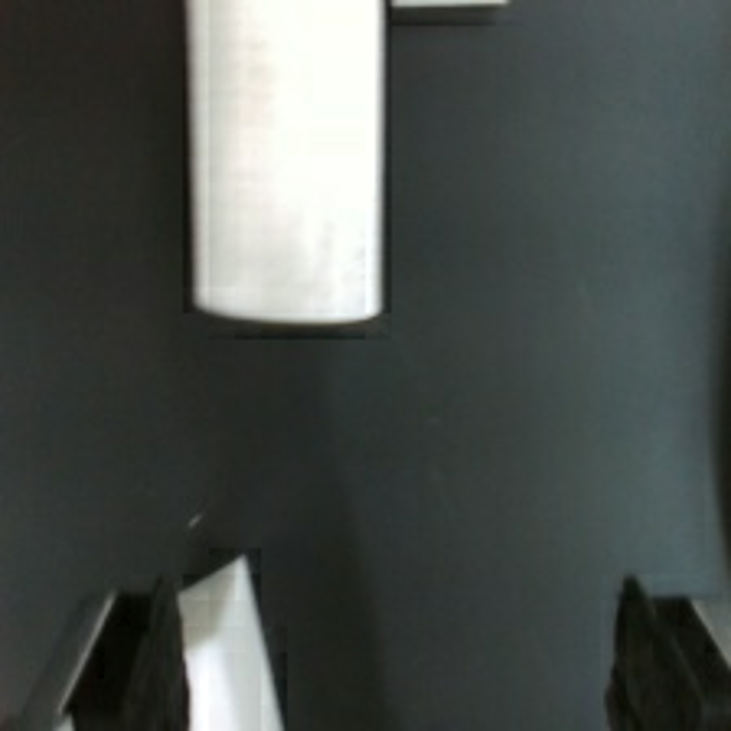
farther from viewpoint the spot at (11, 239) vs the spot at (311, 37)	The spot at (11, 239)
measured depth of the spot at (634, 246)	148 mm
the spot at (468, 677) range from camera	155 mm
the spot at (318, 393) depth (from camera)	148 mm
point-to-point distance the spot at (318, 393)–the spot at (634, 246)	94 mm
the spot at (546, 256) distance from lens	147 mm
